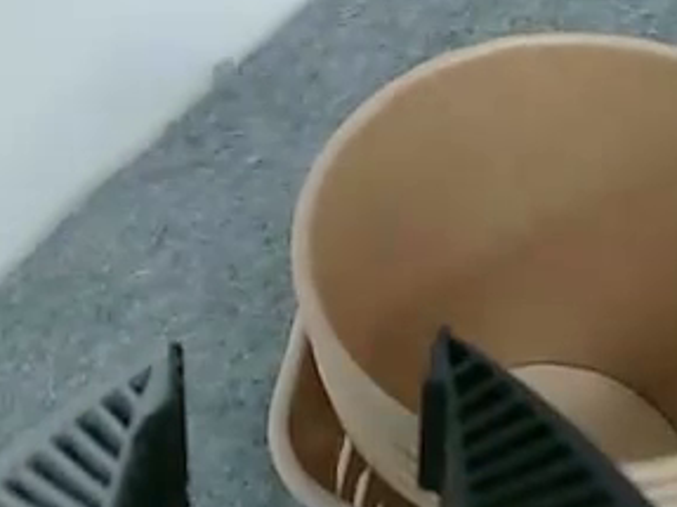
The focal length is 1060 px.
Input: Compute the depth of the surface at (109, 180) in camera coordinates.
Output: 0.412 meters
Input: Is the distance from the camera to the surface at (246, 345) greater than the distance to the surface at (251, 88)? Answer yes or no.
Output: no
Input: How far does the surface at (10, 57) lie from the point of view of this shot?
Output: 0.370 meters
